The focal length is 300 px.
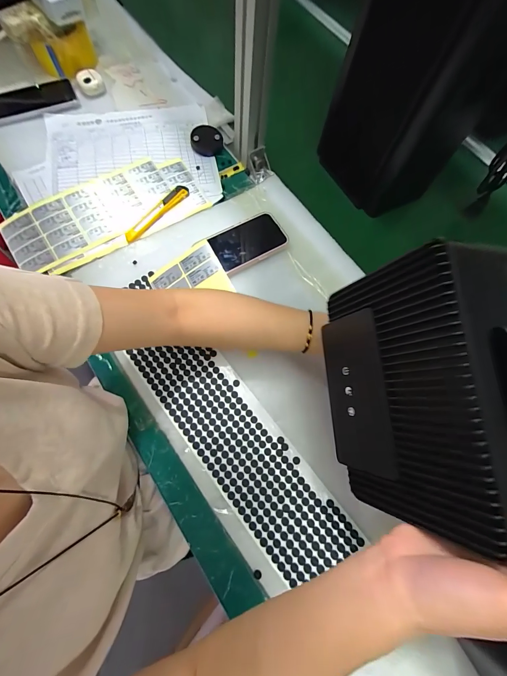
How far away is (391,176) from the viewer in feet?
1.669

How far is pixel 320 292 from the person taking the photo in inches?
19.05

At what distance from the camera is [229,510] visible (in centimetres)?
37.0

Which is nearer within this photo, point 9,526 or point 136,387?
point 9,526

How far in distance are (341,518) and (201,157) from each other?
0.633 metres

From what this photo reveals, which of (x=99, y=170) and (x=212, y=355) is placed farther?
(x=99, y=170)

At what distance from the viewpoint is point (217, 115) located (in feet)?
1.933

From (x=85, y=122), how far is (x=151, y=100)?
137 mm

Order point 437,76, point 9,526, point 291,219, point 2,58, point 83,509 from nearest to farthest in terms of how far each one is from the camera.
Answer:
point 9,526 → point 83,509 → point 437,76 → point 291,219 → point 2,58

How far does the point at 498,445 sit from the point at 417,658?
11.46 inches

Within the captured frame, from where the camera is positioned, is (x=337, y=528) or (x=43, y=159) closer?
(x=337, y=528)

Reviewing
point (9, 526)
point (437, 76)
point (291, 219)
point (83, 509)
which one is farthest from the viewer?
point (291, 219)

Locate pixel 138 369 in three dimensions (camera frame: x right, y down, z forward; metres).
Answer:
(-0.163, 0.044, 0.419)

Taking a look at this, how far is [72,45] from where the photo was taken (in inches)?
22.47

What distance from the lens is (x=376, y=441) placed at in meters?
0.282

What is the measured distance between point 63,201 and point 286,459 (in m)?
0.541

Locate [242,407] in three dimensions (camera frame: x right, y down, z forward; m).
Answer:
(-0.015, 0.097, 0.411)

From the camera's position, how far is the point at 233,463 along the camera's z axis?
0.387 meters

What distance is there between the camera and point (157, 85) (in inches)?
23.96

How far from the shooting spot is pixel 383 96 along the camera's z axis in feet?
1.424

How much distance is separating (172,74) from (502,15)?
0.584m

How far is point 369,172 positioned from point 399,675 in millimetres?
694

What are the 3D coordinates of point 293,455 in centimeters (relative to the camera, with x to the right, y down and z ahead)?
(5.3, 15.6, 39.5)
